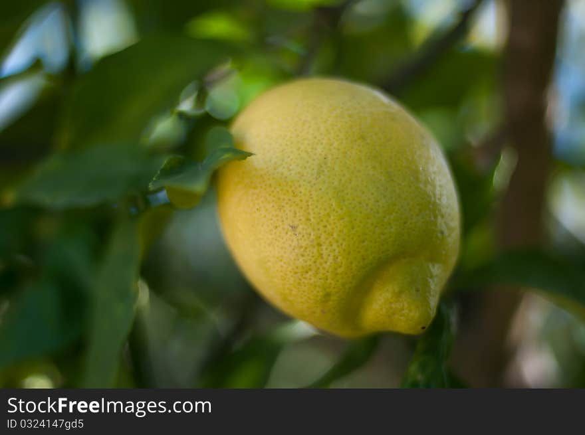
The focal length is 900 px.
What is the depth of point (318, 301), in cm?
25.8
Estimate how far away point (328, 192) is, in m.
0.25
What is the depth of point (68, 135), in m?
0.33
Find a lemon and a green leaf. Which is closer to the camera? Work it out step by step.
Lemon: pixel (341, 208), depth: about 25.3 cm
Green leaf: pixel (136, 87), depth: about 32.5 cm
Compare the depths: 25.3 < 32.5
Closer to the camera: lemon
